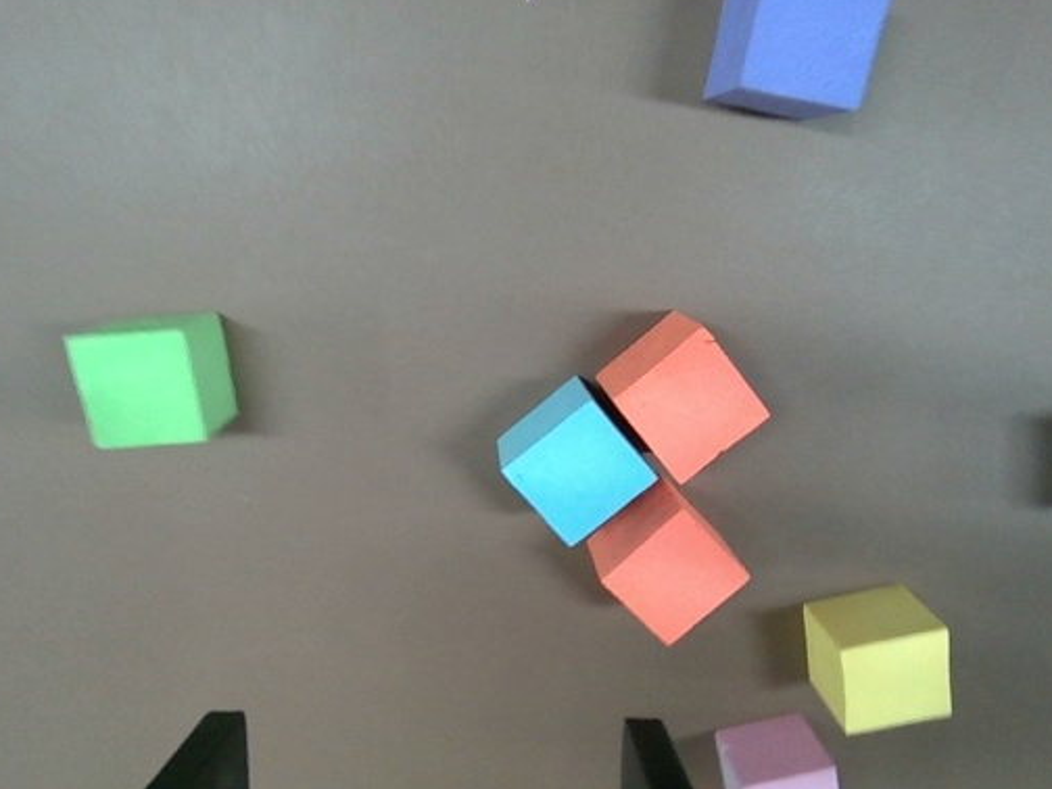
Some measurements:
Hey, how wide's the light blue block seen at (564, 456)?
6.0 centimetres
